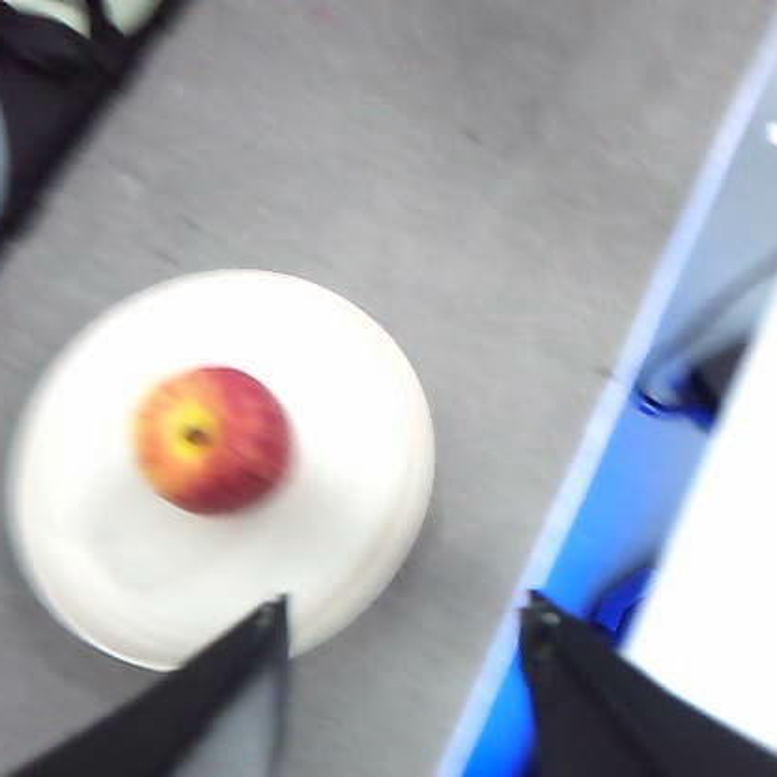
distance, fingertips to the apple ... 25.7 centimeters
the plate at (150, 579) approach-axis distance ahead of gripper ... 25.3 centimeters
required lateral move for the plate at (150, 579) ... left
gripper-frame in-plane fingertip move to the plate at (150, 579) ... left 12.3 centimeters, down 12.9 centimeters
